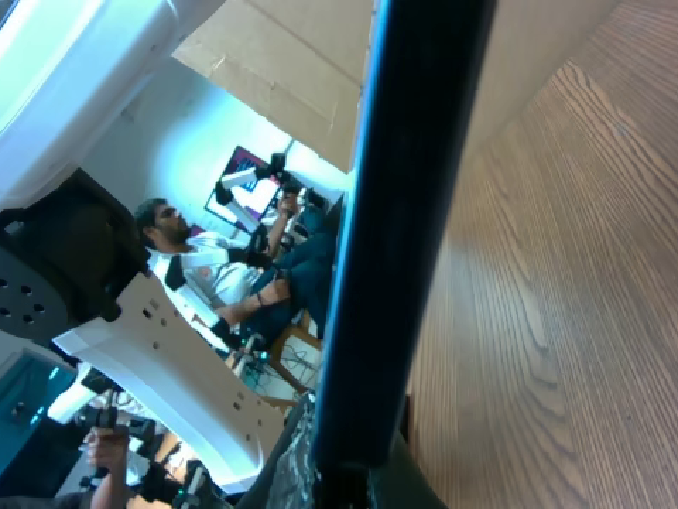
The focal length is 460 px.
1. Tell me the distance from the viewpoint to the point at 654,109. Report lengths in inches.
It's 17.3 inches away.
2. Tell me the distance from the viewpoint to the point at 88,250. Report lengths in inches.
It's 11.8 inches away.
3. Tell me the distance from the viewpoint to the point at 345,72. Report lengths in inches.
It's 29.8 inches away.
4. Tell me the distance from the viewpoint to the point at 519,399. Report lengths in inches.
It's 15.3 inches away.
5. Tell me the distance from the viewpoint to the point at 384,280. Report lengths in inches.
It's 2.3 inches away.
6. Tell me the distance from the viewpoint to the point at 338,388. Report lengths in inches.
It's 2.5 inches away.
